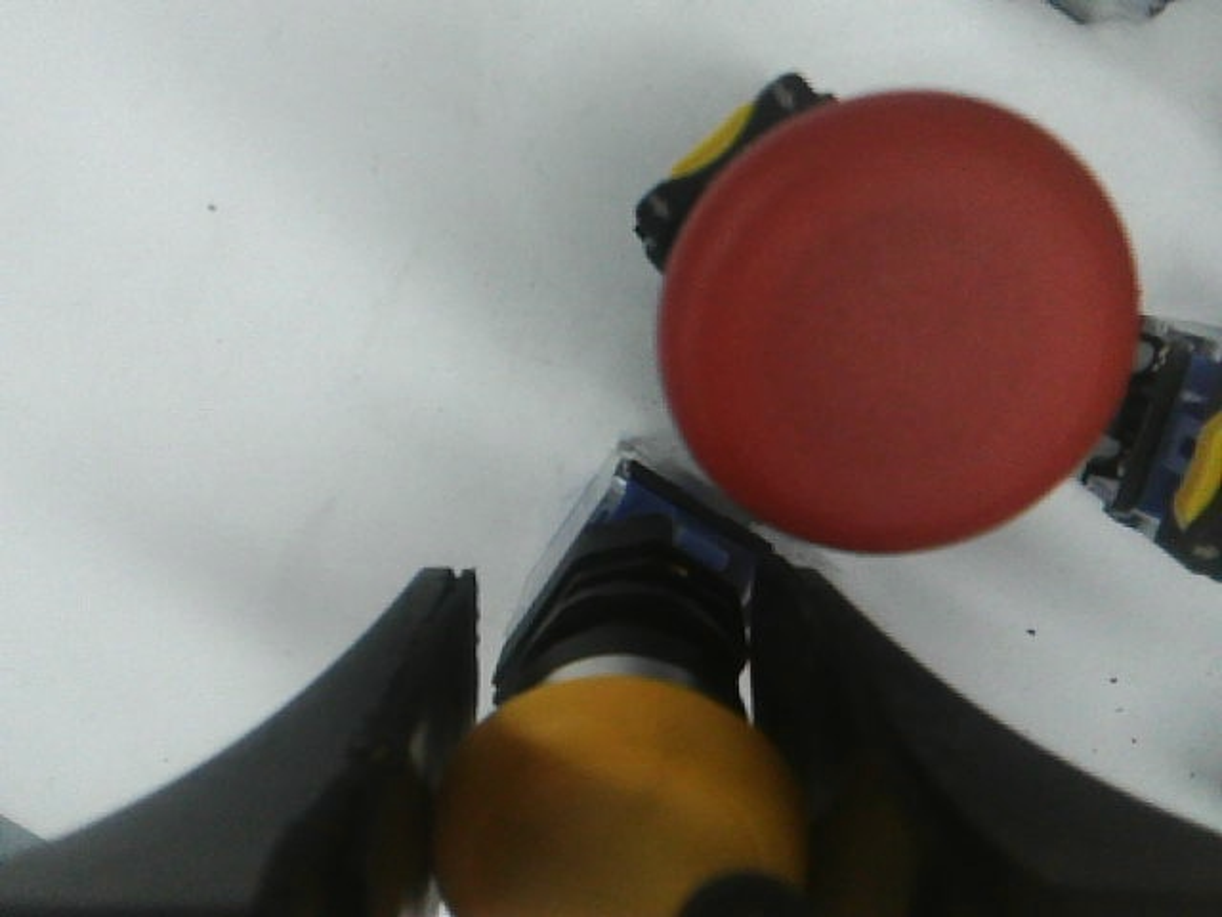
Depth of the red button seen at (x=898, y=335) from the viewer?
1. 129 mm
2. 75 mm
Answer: 2
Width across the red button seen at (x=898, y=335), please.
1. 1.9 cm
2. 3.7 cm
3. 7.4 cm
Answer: 2
